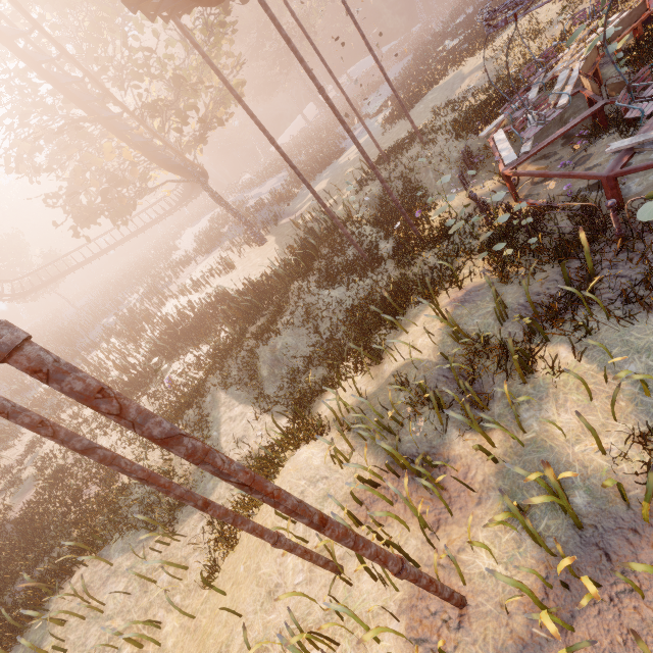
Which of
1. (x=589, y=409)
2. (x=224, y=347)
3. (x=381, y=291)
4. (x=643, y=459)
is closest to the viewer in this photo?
(x=643, y=459)

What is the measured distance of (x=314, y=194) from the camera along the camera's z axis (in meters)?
11.4

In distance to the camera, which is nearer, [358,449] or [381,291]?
[358,449]

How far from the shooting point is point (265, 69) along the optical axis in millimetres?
51938

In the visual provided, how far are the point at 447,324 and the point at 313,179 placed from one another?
1107 inches

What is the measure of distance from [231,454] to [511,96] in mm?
17762

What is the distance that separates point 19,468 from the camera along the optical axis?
54.7 feet

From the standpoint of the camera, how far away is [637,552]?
3689mm

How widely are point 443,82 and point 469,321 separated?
912 inches

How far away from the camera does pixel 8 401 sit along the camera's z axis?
10.4 ft

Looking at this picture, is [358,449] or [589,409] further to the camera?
[358,449]

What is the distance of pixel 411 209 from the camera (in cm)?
1416

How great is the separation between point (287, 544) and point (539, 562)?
3384 millimetres

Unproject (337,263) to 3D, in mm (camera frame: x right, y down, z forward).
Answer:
(431, -2525, 13141)

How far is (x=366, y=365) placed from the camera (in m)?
8.81

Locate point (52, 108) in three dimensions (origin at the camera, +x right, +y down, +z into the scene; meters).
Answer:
(-13.19, -10.49, 15.72)

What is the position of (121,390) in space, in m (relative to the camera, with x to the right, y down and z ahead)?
(-11.22, 3.50, 17.91)

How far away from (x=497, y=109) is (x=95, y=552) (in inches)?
852

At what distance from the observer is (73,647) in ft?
25.9

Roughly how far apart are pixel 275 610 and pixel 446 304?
7355 millimetres

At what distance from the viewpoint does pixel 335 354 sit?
425 inches

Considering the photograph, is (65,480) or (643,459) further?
(65,480)

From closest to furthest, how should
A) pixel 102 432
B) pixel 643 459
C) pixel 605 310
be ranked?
pixel 643 459
pixel 605 310
pixel 102 432
